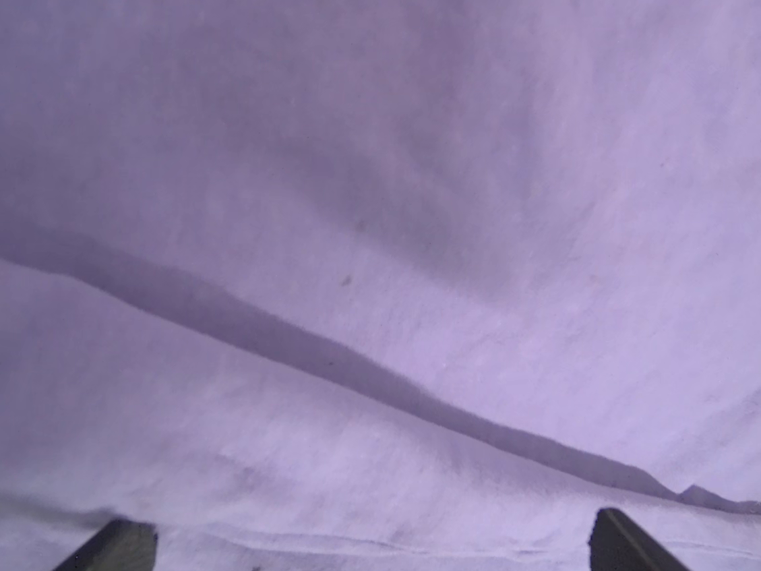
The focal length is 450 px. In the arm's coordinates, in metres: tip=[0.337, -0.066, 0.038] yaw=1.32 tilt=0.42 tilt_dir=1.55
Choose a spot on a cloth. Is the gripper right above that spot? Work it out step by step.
Cloth: at (337, 157)
Where the gripper would land: (333, 463)
Gap right in the image ≈ 0.005 m
Gap up in the image ≈ 0.069 m
Image right, in the arm's axes = (cos(yaw), sin(yaw)) = (cos(1.32), sin(1.32)) = (0.248, 0.969)
Image up, in the arm's axes = (-sin(yaw), cos(yaw)) = (-0.969, 0.248)
Move = gap right * image right + gap up * image up = 0.005 * (0.248, 0.969) + 0.069 * (-0.969, 0.248) = (-0.066, 0.022) m
Goal = tip + move = (0.337, -0.066) + (-0.066, 0.022) = (0.271, -0.044) m
Length of the move = sqrt((-0.066)^2 + 0.022^2) = 0.070 m
Lined up (within 0.02 m)? 0.070 >= 0.02, so no
